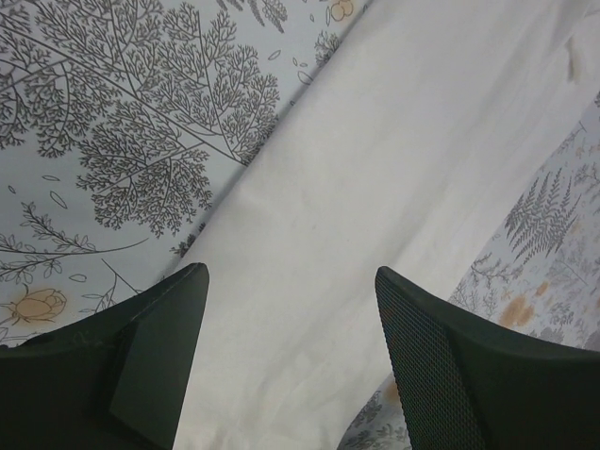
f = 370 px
<question>What's the distance to the point at (31,180) from the camera position? Report lengths in cm. Just the number.</question>
<answer>14.6</answer>
<question>How far does the camera sit from the point at (50,74)? Report lengths in cm. Just the number.</question>
<answer>13.6</answer>
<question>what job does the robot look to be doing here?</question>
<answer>It looks like it's handling a piece of white fabric, maybe to fold or straighten it.</answer>
<question>Quick one: the spot located at (374,187) nearer the lens than the point at (51,145)?</question>
<answer>No</answer>
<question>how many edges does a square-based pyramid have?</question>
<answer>8 edges</answer>
<question>the depth at the point at (48,25)? Report lengths in cm. Just the number.</question>
<answer>13.1</answer>
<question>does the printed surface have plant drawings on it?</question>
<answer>Yes, leafy sprigs and ferns.</answer>
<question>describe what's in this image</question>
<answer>A wrinkled piece of plain white fabric lies diagonally across a botanical-print surface, with two dark gripper fingers at the bottom of the frame.</answer>
